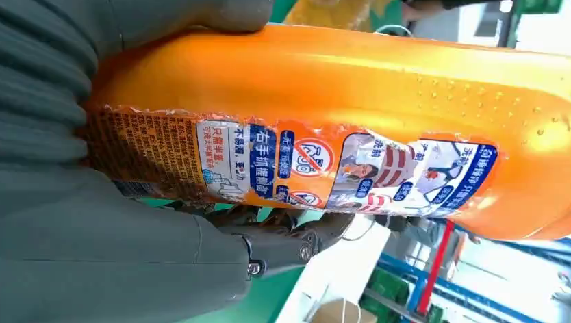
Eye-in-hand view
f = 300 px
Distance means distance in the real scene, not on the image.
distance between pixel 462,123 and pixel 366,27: 664 mm
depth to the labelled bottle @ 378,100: 98 mm
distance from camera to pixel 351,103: 98 mm
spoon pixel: not found
